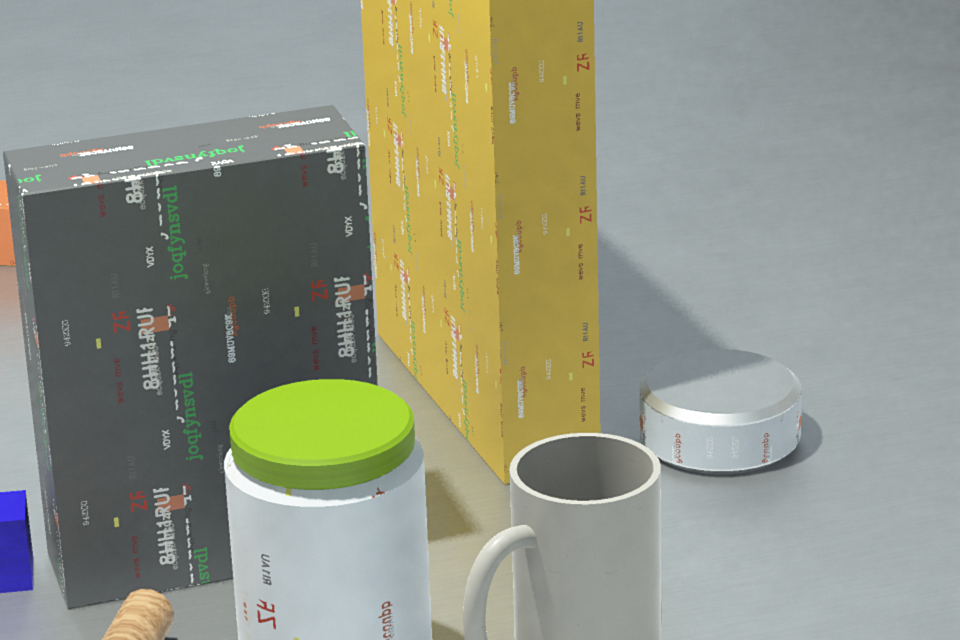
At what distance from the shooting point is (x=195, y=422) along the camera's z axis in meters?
1.323

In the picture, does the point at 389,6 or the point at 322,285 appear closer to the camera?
the point at 322,285

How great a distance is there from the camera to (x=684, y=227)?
5.700ft

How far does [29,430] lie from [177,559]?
0.200 metres

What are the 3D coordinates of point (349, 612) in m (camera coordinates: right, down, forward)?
(-0.057, 0.129, 1.227)

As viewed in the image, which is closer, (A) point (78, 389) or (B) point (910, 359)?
(A) point (78, 389)

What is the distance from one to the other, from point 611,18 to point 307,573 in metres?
0.961

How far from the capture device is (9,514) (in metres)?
1.348

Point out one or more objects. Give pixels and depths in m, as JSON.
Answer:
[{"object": "box", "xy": [178, 324], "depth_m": 1.299}, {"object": "jar", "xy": [328, 515], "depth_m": 1.205}]

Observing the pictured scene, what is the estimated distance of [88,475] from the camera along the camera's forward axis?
51.82 inches

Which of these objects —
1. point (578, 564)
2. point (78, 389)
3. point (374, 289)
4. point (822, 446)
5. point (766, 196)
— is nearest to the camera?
point (578, 564)

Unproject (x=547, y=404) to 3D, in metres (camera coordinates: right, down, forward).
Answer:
(0.035, 0.043, 1.431)

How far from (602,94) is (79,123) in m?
0.365

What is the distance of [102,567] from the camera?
1.338 m

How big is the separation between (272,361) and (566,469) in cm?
16.2

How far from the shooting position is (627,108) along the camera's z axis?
1.928 m

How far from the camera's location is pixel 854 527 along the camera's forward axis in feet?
4.560

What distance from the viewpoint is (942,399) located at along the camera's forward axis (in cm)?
151.3
